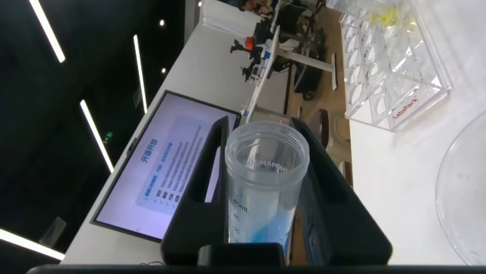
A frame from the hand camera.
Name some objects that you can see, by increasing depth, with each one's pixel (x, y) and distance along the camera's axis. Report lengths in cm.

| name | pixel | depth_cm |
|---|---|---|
| clear round dish | [461, 182] | 21.7 |
| white desk | [395, 176] | 29.7 |
| clear round dish | [355, 93] | 32.1 |
| clear round dish | [354, 74] | 33.8 |
| clear round dish | [352, 60] | 35.7 |
| clear round dish | [352, 43] | 37.6 |
| brown stool | [323, 124] | 125.3 |
| large display screen | [143, 199] | 266.1 |

